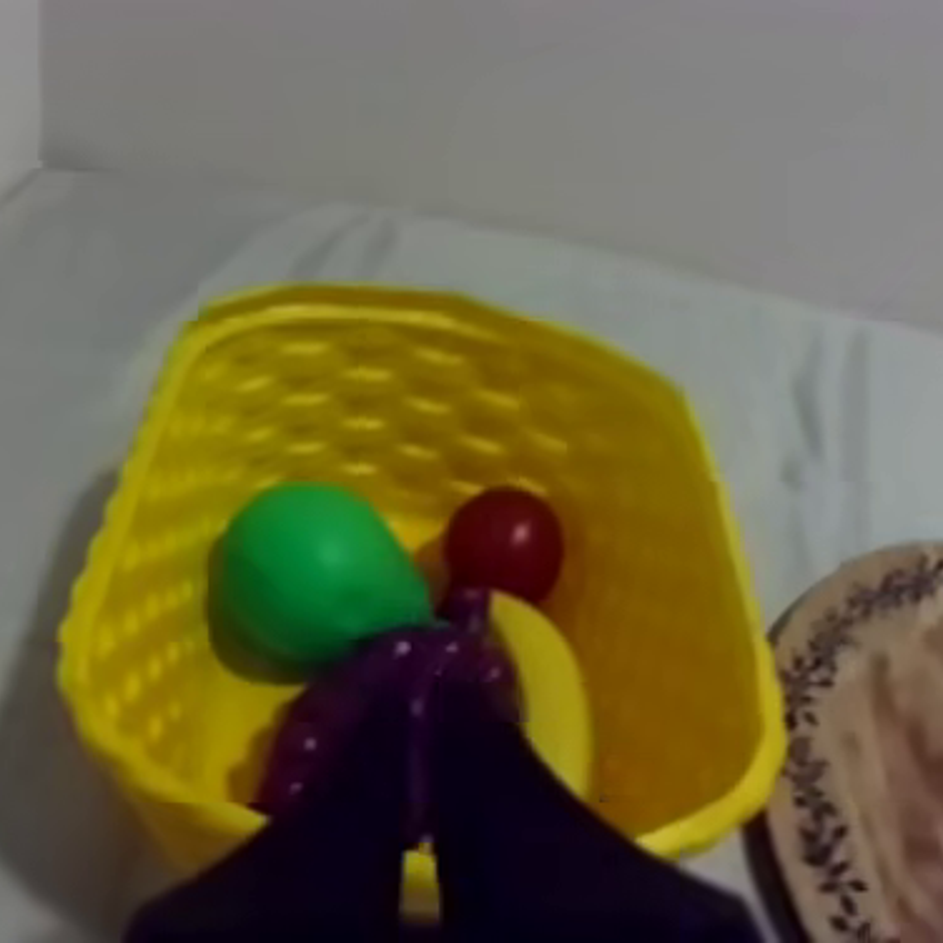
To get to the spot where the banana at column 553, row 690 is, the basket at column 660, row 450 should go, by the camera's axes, 0.042 m left, 0.083 m down and 0.017 m back.
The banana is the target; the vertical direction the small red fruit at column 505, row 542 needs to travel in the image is down.
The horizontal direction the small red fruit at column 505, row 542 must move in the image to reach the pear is left.
